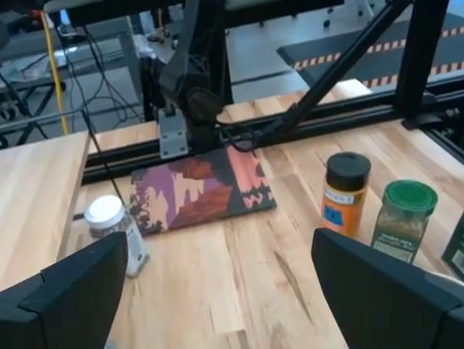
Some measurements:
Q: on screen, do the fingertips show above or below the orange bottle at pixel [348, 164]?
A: below
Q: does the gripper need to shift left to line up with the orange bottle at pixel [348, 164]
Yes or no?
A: no
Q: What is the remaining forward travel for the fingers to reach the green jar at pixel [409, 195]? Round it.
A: 20 cm
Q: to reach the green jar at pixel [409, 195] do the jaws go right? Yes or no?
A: yes
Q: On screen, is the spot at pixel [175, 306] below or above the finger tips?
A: below
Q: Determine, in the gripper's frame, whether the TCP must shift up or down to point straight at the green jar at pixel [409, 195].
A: down
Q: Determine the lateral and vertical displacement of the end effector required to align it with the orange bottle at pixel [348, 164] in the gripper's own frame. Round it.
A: right by 15 cm and down by 4 cm
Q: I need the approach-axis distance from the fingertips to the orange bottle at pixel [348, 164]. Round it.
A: 25 cm
